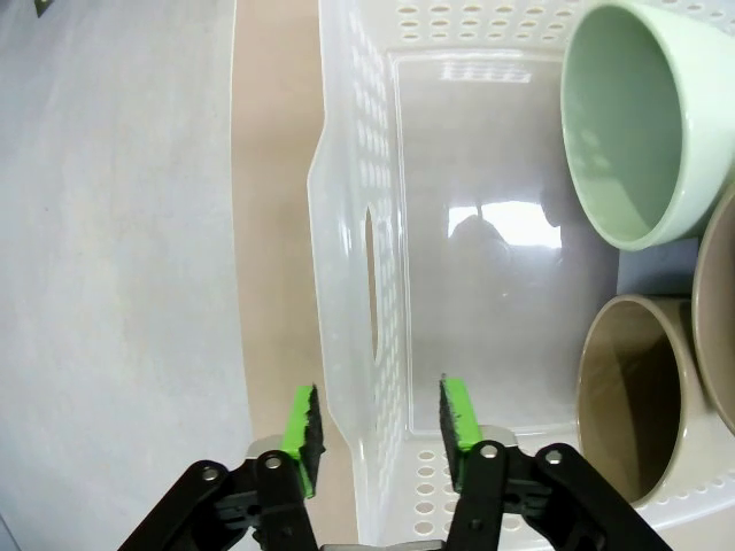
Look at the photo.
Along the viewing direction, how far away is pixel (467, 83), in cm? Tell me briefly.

The camera is 16.7 centimetres from pixel (467, 83).

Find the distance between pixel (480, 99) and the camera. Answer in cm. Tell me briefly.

16.7 centimetres from the camera.

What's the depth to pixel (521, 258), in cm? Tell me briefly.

I'd estimate 18.0 centimetres.

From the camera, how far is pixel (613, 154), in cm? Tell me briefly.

That's 14.9 centimetres.

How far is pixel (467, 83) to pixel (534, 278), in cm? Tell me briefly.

9.3 centimetres or so.

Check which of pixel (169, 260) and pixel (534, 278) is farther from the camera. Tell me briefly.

Pixel (169, 260) is farther.

